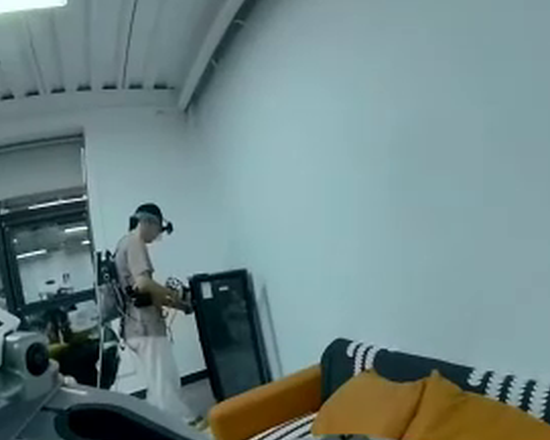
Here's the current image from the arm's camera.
the surface at (145, 286) / the surface at (246, 161) distance: 1.00 metres
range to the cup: not in this picture
pixel of the black cabinet: (222, 329)
